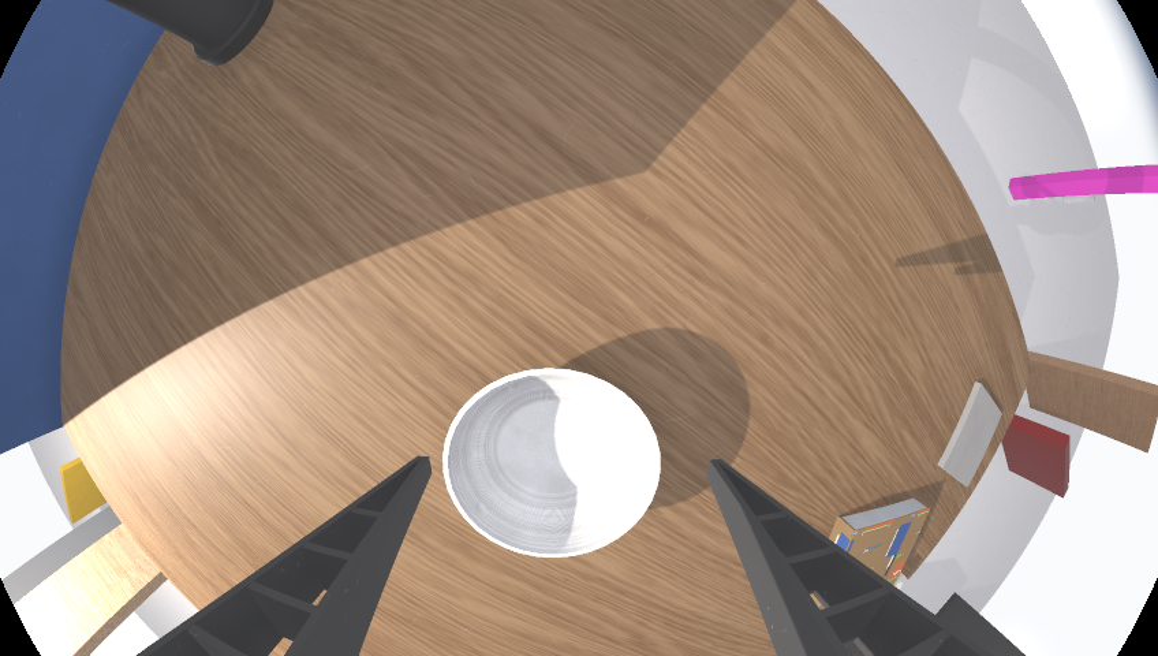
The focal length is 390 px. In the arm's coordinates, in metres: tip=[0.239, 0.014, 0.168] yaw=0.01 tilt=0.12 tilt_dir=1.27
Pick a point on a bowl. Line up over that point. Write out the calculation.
Bowl: at (551, 462)
Where the gripper would land: (562, 370)
Offset right in the picture: about -0.007 m
Offset up in the picture: about -0.069 m
Picture right, in the arm's axes = (cos(yaw), sin(yaw)) = (cos(0.01), sin(0.01)) = (1.000, 0.010)
Picture up, in the arm's axes = (-sin(yaw), cos(yaw)) = (-0.010, 1.000)
Move = offset right * picture right + offset up * picture up = -0.007 * (1.000, 0.010) + (-0.069) * (-0.010, 1.000) = (-0.006, -0.069) m
New position = tip + move = (0.239, 0.014) + (-0.006, -0.069) = (0.233, -0.055) m
Length of the move = sqrt((-0.006)^2 + (-0.069)^2) = 0.069 m
Lined up before moving (within 0.02 m)? 0.069 >= 0.02, so no
